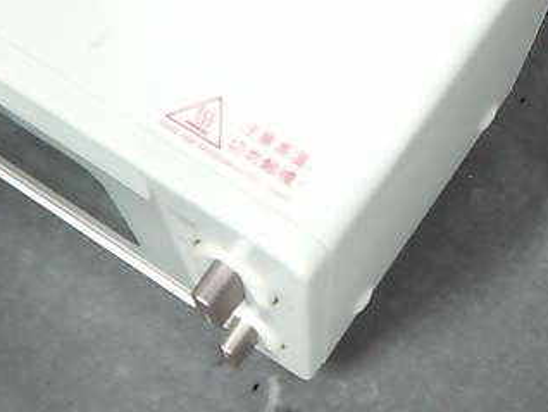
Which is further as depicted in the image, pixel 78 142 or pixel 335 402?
pixel 335 402

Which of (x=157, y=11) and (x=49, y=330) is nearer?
(x=157, y=11)

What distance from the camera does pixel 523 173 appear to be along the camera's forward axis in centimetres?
45.7

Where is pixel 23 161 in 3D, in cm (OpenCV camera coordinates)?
(-12.0, -2.1, 37.5)

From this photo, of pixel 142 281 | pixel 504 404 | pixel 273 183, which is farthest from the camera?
pixel 142 281

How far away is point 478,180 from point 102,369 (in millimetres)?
240

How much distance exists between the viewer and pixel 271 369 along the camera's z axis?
1.370ft

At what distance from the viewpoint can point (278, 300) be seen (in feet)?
0.897

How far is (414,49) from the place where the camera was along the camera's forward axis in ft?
0.836

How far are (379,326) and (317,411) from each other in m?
0.058

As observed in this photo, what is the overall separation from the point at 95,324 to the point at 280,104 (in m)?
0.232

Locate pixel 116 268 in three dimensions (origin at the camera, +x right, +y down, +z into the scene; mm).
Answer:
(-91, 36, 444)

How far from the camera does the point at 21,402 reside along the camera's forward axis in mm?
415

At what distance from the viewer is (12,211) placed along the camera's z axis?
46.0cm

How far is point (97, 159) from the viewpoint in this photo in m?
0.268

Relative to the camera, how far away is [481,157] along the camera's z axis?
1.516ft

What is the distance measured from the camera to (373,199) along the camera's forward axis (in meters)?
0.242

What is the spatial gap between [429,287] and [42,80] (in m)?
0.255

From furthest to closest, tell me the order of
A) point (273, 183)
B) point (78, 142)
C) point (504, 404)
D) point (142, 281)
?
point (142, 281)
point (504, 404)
point (78, 142)
point (273, 183)

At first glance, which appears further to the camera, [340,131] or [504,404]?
[504,404]

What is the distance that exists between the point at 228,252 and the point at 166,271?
13.1 centimetres

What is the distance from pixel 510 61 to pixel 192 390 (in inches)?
9.08

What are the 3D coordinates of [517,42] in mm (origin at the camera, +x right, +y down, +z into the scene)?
(105, -70, 344)
